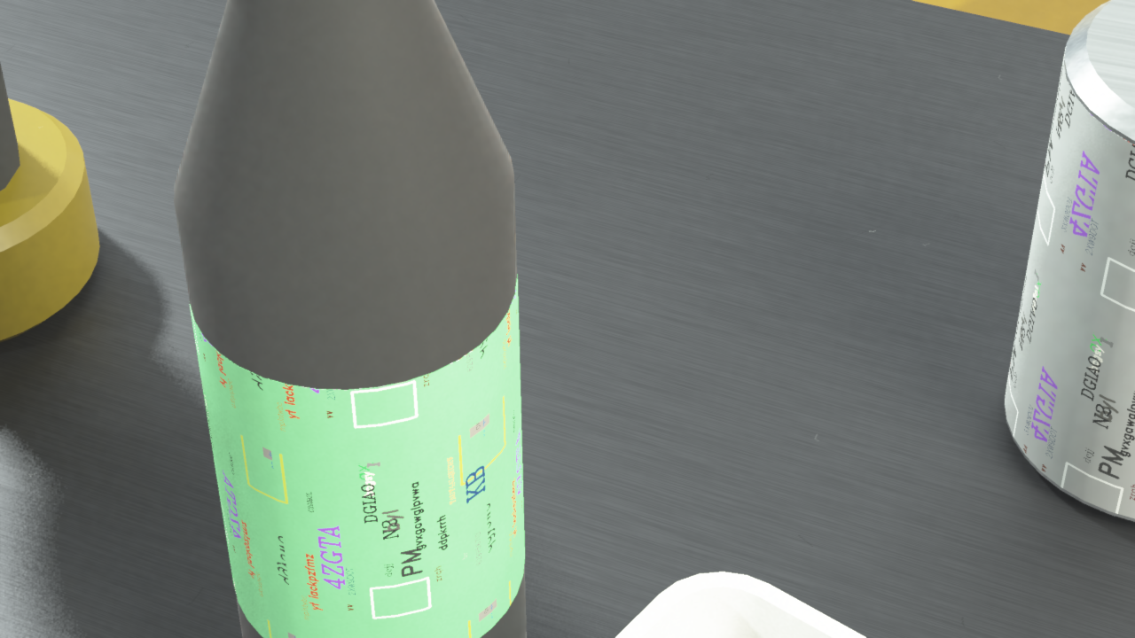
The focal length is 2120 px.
The surface at (x=66, y=294) has a depth from the camera of 0.556 m.
In this image, the surface at (x=625, y=290) is behind the surface at (x=370, y=363) by roughly 0.204 m.
The distance between the lens and the surface at (x=284, y=486) is 0.385 m.
The distance between the lens and the surface at (x=238, y=402) is 0.378 m.
Measured from the camera, the surface at (x=552, y=191) is 0.601 m away.
